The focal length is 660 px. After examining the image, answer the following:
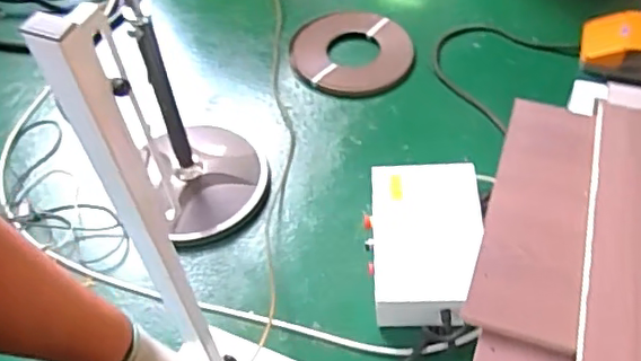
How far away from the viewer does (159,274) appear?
3.080 ft

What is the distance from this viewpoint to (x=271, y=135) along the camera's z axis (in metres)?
2.09

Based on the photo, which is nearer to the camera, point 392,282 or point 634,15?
point 392,282

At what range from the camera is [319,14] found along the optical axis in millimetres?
2442

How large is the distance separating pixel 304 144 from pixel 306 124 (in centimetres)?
7.3

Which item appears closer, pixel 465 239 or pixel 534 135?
pixel 534 135

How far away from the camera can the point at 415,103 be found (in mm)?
2185

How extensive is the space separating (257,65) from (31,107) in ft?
2.59

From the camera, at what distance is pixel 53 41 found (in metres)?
0.66

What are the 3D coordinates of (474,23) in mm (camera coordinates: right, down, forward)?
(549, -561, 2351)

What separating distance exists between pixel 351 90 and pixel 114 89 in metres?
1.46

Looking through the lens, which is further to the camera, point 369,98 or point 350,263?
point 369,98

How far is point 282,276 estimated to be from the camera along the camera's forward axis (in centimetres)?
172.3

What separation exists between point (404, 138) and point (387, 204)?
35.7 cm

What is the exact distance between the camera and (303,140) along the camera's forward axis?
206.2cm

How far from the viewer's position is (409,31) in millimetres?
2371

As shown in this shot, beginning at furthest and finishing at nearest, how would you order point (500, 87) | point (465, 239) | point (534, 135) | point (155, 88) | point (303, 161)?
point (500, 87) > point (303, 161) > point (465, 239) > point (155, 88) > point (534, 135)

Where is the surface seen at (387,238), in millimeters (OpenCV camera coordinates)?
(175, 151, 1716)

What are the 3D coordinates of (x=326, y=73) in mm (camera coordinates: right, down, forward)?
(21, -355, 2192)

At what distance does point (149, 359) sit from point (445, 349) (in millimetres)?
1096

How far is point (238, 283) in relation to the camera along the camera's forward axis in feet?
5.68

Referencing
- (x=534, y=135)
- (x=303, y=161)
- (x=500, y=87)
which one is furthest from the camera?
(x=500, y=87)

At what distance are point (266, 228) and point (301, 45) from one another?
0.79 m
